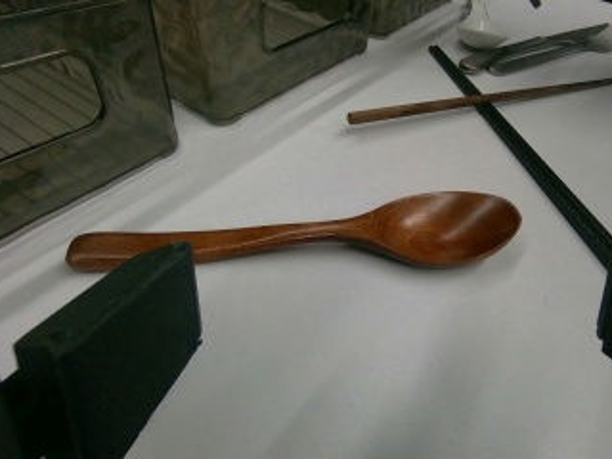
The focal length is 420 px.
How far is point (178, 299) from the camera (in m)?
0.077
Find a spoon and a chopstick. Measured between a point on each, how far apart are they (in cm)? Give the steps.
Spoon: pixel (438, 230), depth: about 18.4 cm
Chopstick: pixel (393, 111), depth: about 24.7 cm
Gap across the image: about 7.2 cm
Depth gap = 24.7 - 18.4 = 6.3 cm
Straight-line distance = sqrt(gap across the image^2 + depth gap^2) = sqrt(7.2^2 + 6.3^2) = 9.6 cm
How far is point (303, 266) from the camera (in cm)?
17.4
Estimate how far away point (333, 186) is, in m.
0.210
